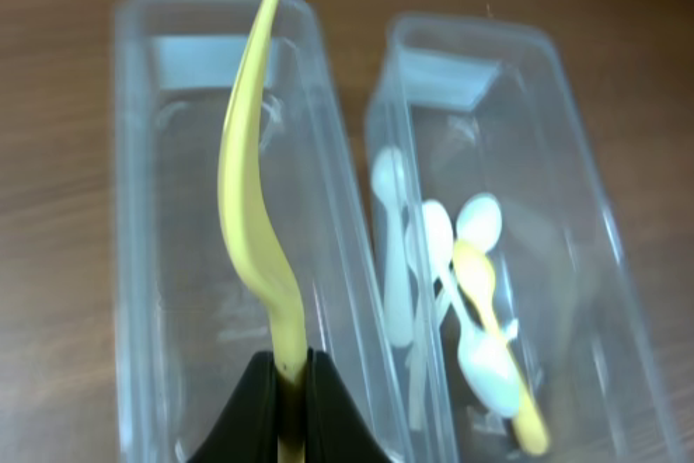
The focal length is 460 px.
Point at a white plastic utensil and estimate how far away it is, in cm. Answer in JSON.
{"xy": [389, 176], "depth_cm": 37.9}
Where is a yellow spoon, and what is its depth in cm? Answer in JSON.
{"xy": [473, 267], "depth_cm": 35.3}
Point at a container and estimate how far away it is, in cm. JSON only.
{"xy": [473, 111], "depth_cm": 42.1}
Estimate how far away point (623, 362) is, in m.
0.359
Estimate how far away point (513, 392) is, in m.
0.323
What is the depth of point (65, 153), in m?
0.352
